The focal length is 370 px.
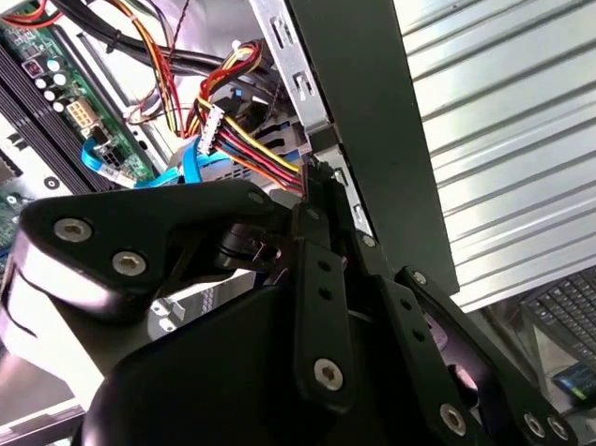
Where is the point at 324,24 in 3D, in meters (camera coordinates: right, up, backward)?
(0.010, 0.073, -0.136)

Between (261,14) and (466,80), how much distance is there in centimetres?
26.1

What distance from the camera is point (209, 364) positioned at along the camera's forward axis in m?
0.064

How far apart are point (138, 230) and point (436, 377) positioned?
0.069 meters

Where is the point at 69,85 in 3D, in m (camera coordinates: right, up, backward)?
(-0.174, 0.105, -0.278)

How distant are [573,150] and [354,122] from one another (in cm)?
35.1

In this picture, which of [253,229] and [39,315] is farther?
[253,229]

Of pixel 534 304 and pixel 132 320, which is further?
pixel 534 304

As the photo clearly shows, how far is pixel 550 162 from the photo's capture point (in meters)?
0.391

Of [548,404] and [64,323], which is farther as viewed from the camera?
[548,404]

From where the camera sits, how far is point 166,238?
8.0cm

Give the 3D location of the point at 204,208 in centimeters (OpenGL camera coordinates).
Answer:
(-2.4, 0.4, -9.5)

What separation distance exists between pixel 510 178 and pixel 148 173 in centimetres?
36.7

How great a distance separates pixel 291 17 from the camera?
0.449 ft

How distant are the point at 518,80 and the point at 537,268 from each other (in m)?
0.256

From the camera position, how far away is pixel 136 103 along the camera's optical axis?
300mm

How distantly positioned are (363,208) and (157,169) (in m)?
0.219

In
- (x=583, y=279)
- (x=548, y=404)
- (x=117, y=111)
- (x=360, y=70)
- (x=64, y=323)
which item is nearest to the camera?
(x=64, y=323)

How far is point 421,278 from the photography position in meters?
0.122

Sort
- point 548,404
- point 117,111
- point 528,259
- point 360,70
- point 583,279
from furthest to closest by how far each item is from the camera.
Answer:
point 583,279
point 528,259
point 117,111
point 360,70
point 548,404

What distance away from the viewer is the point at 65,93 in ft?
0.920

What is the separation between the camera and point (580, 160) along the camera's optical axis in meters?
0.393

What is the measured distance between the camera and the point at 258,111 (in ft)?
0.930
